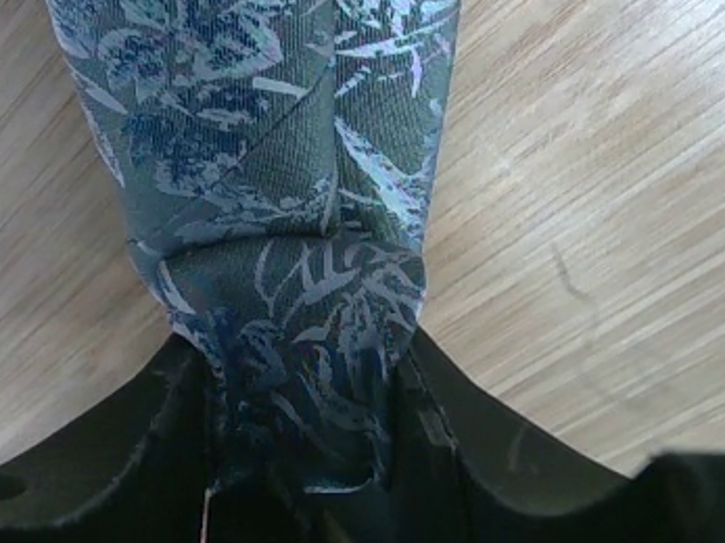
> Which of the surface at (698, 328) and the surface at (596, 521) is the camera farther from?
surface at (698, 328)
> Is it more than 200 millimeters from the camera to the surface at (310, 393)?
no
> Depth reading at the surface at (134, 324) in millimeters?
156
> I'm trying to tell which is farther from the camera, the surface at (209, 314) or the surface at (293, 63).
surface at (209, 314)
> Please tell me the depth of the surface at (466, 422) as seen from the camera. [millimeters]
86
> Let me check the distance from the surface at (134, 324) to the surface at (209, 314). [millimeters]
53
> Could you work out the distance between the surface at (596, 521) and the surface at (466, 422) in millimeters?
47
